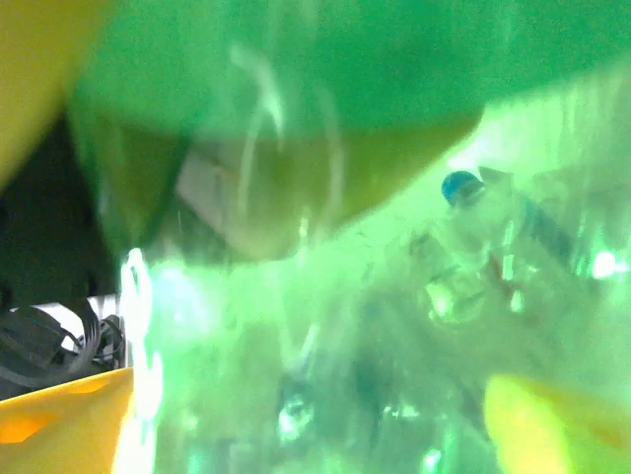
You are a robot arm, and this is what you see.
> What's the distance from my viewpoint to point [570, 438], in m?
0.06 m
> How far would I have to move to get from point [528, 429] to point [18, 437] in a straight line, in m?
0.10 m
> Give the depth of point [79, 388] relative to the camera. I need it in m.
0.08 m
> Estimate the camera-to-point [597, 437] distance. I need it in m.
0.06 m
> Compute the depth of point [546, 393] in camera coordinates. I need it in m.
0.08 m
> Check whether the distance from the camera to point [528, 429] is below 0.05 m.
No
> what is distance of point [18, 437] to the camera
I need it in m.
0.07 m
